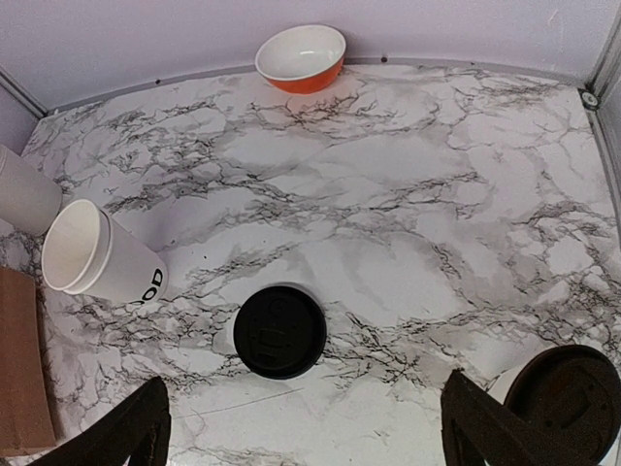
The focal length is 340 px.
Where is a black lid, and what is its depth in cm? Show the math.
Location: (278, 332)
Edge pixels: (247, 300), (312, 365)
Span in pixels = √((312 − 247)² + (365 − 300)²) = 92 px
True span ≈ 8.6 cm
Distance from the camera = focal length × true span / span in pixels = 340 × 8.6 / 92 = 31.8 cm
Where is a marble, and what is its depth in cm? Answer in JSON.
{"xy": [432, 199], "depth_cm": 32.4}
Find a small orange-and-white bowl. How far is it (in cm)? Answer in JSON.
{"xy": [301, 60], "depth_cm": 41.9}
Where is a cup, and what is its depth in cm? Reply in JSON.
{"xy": [91, 257], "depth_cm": 23.7}
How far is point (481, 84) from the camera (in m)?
0.368
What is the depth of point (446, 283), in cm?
28.8
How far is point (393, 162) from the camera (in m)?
0.352
